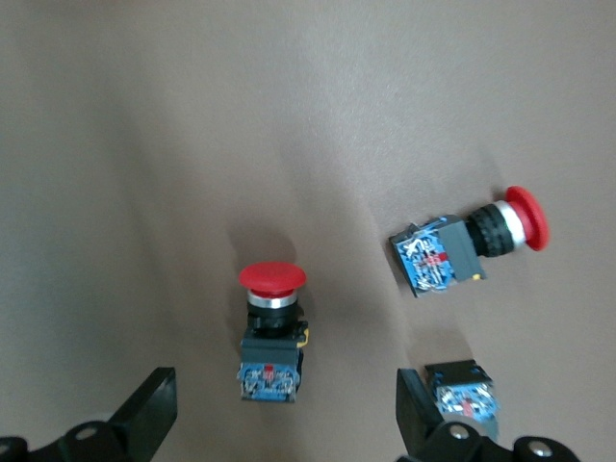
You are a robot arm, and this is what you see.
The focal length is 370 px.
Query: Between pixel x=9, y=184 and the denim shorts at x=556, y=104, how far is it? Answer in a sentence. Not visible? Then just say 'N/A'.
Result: N/A
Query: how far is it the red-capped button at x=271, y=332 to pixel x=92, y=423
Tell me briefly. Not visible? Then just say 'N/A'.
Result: Somewhere around 11.5 centimeters.
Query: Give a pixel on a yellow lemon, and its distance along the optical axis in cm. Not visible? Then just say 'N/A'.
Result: N/A
